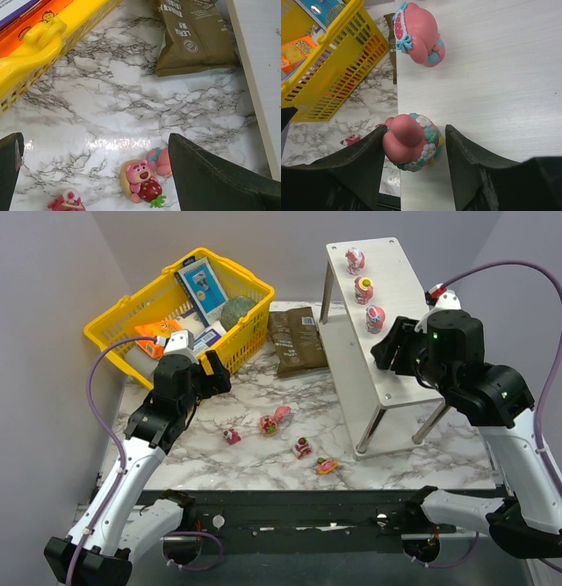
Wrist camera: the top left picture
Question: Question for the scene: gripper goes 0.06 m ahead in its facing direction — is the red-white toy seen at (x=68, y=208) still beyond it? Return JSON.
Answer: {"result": false}

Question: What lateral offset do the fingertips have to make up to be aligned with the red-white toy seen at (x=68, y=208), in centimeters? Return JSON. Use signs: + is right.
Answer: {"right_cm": -3.9}

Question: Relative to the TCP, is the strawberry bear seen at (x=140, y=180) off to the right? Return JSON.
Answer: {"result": true}

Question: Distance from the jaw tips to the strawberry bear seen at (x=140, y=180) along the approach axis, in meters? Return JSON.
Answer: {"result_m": 0.073}

